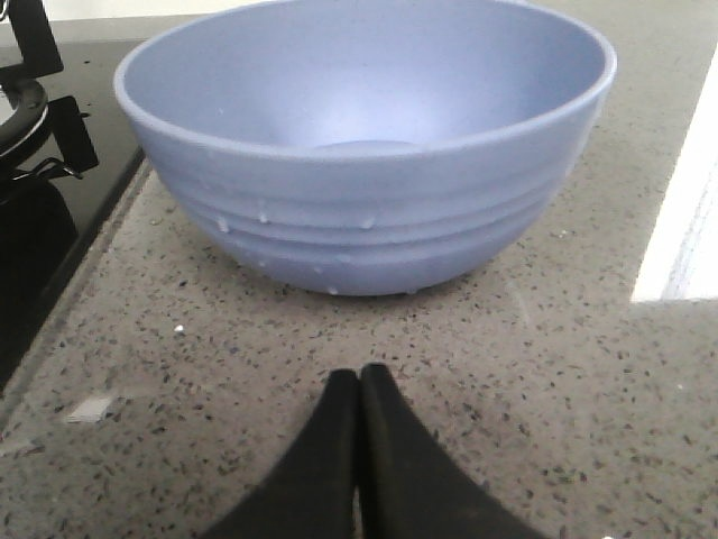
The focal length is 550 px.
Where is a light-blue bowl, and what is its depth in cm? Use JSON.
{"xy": [457, 101], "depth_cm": 23.1}
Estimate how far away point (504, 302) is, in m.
0.185
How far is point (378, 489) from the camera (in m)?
0.073
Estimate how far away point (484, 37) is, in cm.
21.7
